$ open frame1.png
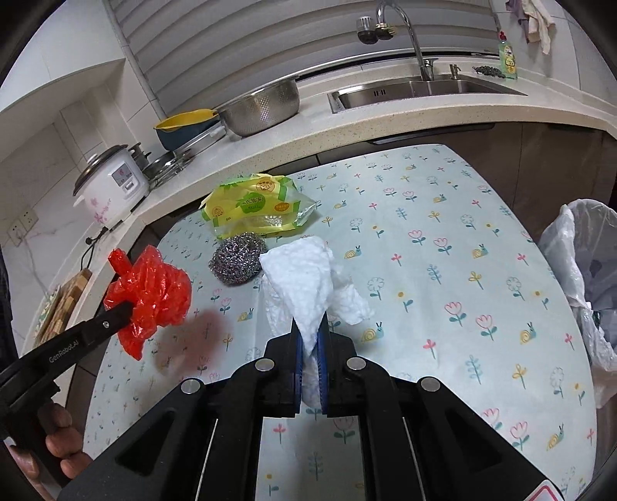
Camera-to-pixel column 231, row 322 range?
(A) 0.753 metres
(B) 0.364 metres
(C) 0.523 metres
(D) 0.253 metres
(D) 0.253 metres
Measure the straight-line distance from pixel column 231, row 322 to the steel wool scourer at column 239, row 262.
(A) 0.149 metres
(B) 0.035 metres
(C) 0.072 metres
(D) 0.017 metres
(C) 0.072 metres
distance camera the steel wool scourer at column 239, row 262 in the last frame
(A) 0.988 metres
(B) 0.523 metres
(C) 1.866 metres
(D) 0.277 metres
(D) 0.277 metres
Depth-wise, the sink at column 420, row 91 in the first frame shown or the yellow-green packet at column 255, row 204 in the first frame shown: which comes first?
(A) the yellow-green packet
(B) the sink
(A) the yellow-green packet
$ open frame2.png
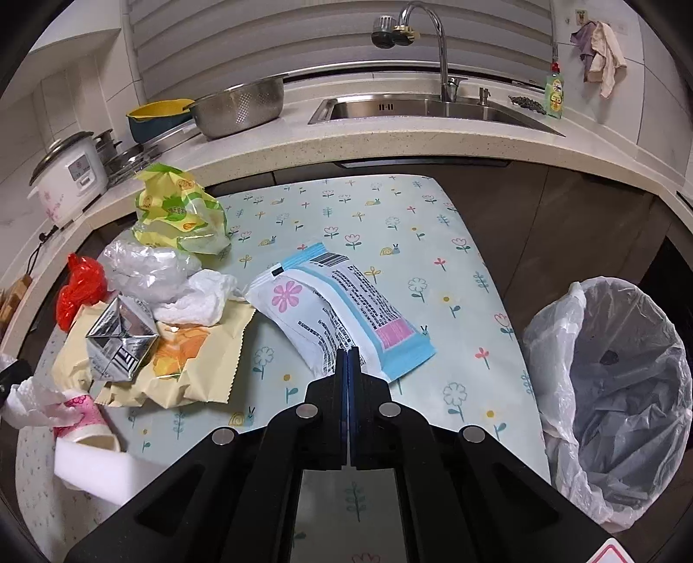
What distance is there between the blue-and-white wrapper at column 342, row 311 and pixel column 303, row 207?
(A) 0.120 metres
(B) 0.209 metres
(B) 0.209 metres
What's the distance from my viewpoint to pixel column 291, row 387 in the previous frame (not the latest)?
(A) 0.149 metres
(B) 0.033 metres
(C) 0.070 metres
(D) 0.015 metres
(C) 0.070 metres
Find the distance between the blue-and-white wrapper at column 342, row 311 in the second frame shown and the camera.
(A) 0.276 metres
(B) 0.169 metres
(B) 0.169 metres
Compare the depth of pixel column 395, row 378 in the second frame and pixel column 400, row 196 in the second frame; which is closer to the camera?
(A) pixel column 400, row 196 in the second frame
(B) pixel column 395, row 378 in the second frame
(B) pixel column 395, row 378 in the second frame
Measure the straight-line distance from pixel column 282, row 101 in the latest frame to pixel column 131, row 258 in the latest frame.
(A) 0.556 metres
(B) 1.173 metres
(A) 0.556 metres
